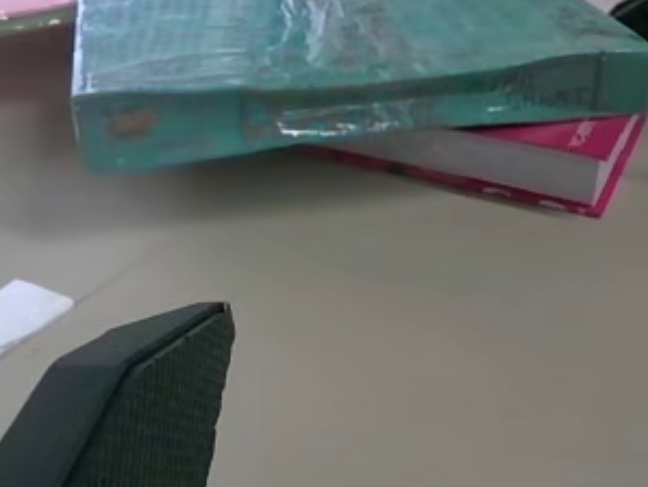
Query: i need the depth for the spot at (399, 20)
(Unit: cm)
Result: 40 centimetres, roughly.
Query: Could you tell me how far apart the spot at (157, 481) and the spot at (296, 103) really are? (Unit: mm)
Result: I get 267 millimetres.
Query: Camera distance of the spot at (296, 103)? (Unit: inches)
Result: 13 inches or so.
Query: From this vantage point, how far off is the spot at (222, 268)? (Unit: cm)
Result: 33 centimetres.
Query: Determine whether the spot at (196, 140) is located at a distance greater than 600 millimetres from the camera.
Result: no
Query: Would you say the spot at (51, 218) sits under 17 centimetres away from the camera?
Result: no
